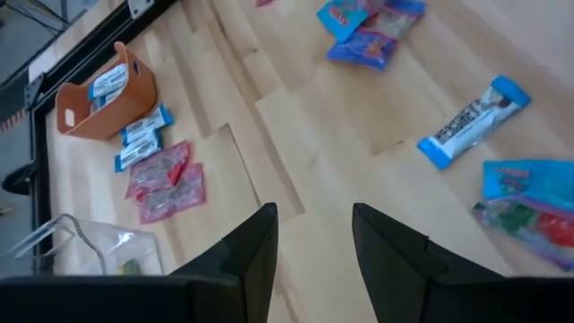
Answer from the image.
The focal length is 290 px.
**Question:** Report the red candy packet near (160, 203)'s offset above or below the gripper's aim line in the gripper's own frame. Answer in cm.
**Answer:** 12.4 cm down

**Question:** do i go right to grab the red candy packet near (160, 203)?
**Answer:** no

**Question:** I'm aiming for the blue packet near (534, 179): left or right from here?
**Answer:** right

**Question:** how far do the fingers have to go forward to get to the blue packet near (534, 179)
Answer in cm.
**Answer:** ~11.2 cm

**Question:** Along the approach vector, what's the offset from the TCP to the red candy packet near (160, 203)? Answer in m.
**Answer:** ~0.246 m

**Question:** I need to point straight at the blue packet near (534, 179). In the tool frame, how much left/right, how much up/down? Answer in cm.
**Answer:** 18.2 cm right and 3.3 cm down

